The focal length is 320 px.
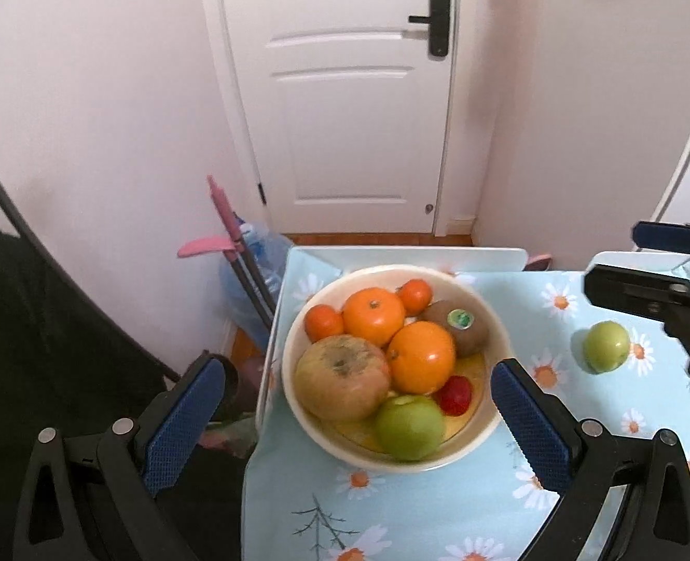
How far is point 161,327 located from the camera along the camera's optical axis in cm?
74.1

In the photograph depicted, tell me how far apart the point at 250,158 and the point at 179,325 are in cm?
71.3

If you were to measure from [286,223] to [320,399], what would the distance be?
1316mm

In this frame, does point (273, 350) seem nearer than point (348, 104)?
Yes

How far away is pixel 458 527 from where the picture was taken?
18.9 centimetres

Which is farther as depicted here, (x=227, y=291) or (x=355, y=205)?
(x=355, y=205)

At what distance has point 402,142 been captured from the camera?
3.620 feet

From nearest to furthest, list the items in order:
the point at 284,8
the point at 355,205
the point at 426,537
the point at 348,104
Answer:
the point at 426,537, the point at 284,8, the point at 348,104, the point at 355,205

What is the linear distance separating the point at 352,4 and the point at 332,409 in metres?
1.063

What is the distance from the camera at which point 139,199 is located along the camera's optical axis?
2.080ft

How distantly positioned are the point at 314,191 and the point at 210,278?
1.884 ft

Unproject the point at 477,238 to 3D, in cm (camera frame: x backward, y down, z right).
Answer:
(-134.0, -18.4, 59.3)

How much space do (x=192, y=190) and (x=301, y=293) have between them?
0.759m

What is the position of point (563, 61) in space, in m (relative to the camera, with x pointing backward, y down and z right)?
(-0.489, -0.517, 0.514)

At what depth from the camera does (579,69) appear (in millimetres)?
440

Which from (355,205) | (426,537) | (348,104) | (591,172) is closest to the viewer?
(426,537)

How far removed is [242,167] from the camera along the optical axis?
47.42 inches

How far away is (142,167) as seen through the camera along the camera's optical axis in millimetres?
628

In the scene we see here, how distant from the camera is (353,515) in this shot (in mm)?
207

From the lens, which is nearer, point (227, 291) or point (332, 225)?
point (227, 291)

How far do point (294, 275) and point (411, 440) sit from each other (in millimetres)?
189

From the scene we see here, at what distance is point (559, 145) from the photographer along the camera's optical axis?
60.5 cm

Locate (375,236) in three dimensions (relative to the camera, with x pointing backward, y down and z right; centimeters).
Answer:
(-146.6, -20.4, 14.2)
